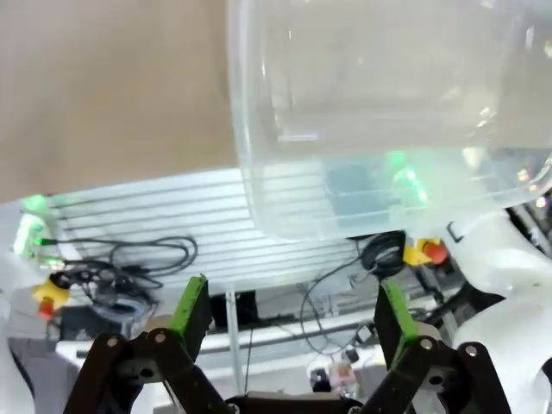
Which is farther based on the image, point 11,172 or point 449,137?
point 449,137

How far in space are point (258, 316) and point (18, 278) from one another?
0.556 m

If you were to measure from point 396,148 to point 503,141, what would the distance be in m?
0.177

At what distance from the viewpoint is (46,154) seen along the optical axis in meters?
0.247

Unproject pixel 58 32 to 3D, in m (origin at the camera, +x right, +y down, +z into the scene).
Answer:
(-0.173, -0.142, 0.175)

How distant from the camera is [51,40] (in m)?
0.177

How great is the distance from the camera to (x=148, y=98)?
9.35 inches

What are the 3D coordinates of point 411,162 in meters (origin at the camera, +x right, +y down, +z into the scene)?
(0.159, -0.057, 0.341)

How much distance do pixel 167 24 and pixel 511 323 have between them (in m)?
0.493

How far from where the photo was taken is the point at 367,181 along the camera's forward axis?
0.349 metres

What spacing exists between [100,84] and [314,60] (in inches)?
7.13

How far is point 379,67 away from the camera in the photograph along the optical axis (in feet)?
0.825

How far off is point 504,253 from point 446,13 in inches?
12.59

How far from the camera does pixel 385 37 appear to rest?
231mm

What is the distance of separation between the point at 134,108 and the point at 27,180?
0.157m

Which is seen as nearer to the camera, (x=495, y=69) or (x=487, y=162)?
(x=495, y=69)

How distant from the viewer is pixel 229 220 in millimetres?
571

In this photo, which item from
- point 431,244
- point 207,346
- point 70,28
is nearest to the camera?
point 70,28

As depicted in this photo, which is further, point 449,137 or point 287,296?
point 287,296

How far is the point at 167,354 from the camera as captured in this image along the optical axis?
0.093 meters

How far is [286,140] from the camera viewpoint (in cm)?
29.4

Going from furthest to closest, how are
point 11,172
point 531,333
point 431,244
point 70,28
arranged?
point 431,244 > point 531,333 > point 11,172 > point 70,28

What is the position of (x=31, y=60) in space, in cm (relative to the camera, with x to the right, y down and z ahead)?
(-20.6, -12.7, 18.2)
